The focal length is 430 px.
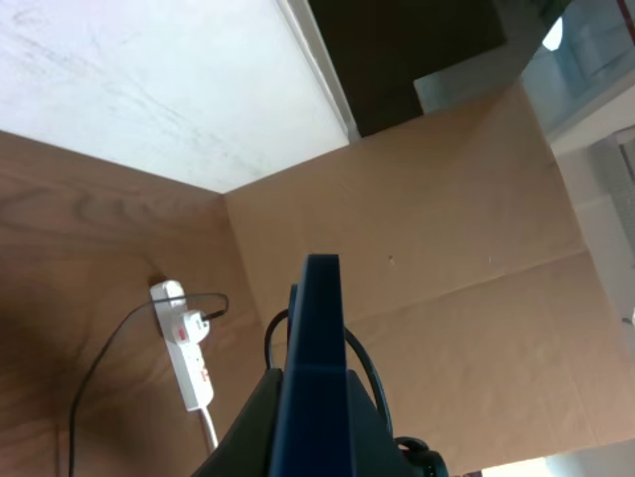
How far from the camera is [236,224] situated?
3.612ft

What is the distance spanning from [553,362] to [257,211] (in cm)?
75.6

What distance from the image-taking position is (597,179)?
304.7 cm

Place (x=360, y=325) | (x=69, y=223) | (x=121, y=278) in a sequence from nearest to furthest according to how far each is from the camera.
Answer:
(x=69, y=223) < (x=121, y=278) < (x=360, y=325)

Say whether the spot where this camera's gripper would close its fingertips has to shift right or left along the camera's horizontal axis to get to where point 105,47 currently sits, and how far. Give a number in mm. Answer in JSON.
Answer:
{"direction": "left", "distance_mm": 207}

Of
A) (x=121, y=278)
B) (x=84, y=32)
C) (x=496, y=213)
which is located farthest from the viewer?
(x=496, y=213)

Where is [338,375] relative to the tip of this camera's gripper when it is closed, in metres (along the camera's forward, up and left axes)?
(-0.027, 0.012, -0.005)

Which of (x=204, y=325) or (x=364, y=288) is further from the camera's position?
(x=364, y=288)

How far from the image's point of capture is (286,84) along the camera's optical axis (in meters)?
0.623

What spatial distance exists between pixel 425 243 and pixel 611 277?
2.750m

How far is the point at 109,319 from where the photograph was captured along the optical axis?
0.577 m

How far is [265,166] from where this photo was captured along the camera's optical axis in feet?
3.272

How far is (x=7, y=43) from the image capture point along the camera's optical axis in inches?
14.64

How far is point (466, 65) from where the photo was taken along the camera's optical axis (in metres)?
0.988

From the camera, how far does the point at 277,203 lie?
1072 mm

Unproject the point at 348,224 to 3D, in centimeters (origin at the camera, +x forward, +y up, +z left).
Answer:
(102.5, 3.3, -7.3)

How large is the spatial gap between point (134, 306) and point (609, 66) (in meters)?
3.115

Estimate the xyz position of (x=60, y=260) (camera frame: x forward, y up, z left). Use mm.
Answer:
(527, -27, 319)

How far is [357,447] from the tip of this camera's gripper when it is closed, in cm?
3.5

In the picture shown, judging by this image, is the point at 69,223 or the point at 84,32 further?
the point at 69,223

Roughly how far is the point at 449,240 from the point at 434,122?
0.887 ft

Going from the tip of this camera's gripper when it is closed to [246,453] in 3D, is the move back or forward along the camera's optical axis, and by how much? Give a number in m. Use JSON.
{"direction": "back", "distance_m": 0.037}

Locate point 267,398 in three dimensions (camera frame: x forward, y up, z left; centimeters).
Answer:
(7.6, -2.8, 0.9)

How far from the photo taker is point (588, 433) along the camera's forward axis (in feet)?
2.941

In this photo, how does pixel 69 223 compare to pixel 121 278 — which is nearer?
pixel 69 223

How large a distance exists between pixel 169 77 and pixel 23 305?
0.992 feet

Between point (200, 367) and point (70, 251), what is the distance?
0.282m
